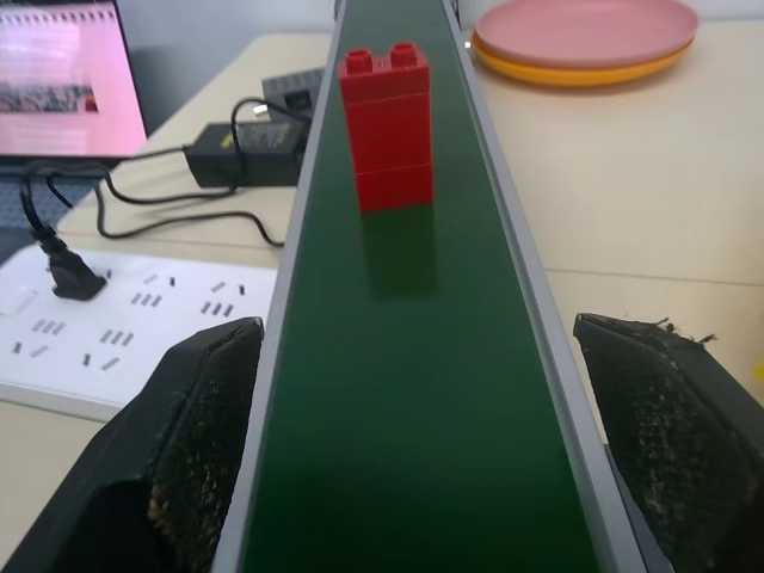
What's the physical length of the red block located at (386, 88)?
5.4 cm
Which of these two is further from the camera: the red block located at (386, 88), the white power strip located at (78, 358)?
The white power strip
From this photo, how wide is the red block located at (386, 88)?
2.9 cm
